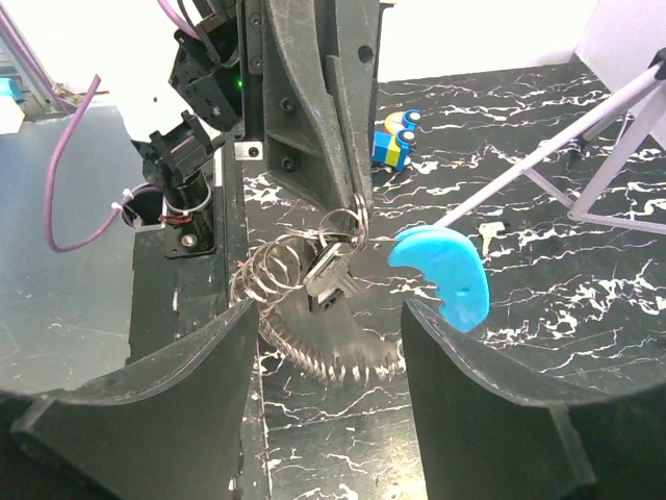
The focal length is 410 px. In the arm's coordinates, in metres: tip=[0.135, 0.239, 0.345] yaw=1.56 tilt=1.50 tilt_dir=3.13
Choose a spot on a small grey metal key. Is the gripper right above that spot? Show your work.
Small grey metal key: at (329, 273)
Spot straight below the gripper: (328, 464)
Error right in the picture ~ 0.000 m
Error up in the picture ~ 0.017 m
Picture right, in the arm's axes = (cos(yaw), sin(yaw)) = (cos(1.56), sin(1.56)) = (0.011, 1.000)
Picture up, in the arm's axes = (-sin(yaw), cos(yaw)) = (-1.000, 0.011)
Move = error right * picture right + error up * picture up = 0.000 * (0.011, 1.000) + 0.017 * (-1.000, 0.011) = (-0.017, 0.000) m
Target = tip + move = (0.135, 0.239) + (-0.017, 0.000) = (0.118, 0.239) m
Distance to move = sqrt((-0.017)**2 + 0.000**2) = 0.017 m
Lined up (within 0.02 m)? 0.017 < 0.02, so yes
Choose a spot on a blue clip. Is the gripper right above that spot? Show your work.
Blue clip: at (444, 255)
Spot straight below the gripper: (328, 464)
Error right in the picture ~ 0.048 m
Error up in the picture ~ 0.028 m
Picture right, in the arm's axes = (cos(yaw), sin(yaw)) = (cos(1.56), sin(1.56)) = (0.011, 1.000)
Picture up, in the arm's axes = (-sin(yaw), cos(yaw)) = (-1.000, 0.011)
Move = error right * picture right + error up * picture up = 0.048 * (0.011, 1.000) + 0.028 * (-1.000, 0.011) = (-0.027, 0.048) m
Target = tip + move = (0.135, 0.239) + (-0.027, 0.048) = (0.108, 0.287) m
Distance to move = sqrt((-0.027)**2 + 0.048**2) = 0.055 m
Lined up (within 0.02 m)? 0.055 >= 0.02, so no
